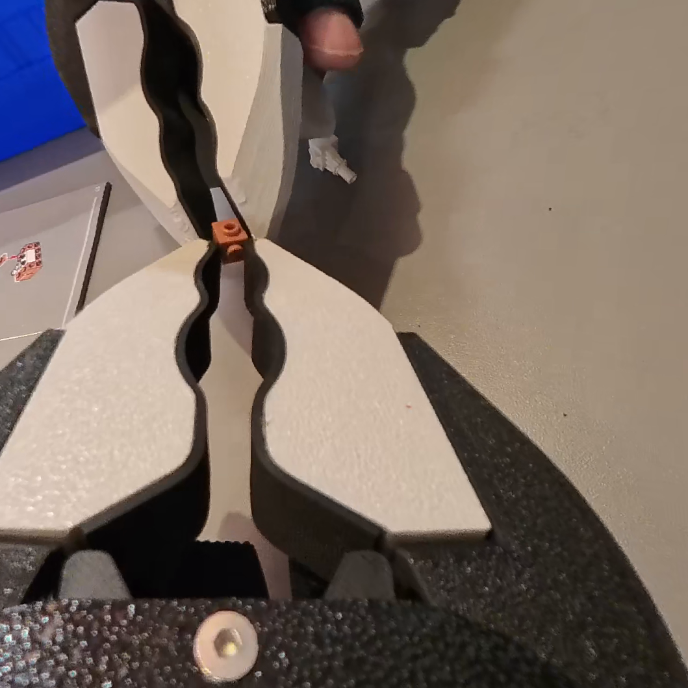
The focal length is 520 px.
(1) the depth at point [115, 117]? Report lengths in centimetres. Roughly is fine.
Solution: 14cm
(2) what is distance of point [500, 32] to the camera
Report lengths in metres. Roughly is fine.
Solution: 0.25m
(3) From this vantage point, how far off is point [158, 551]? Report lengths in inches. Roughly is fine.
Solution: 3in
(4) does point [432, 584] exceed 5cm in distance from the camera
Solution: yes
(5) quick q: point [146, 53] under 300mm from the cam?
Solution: yes
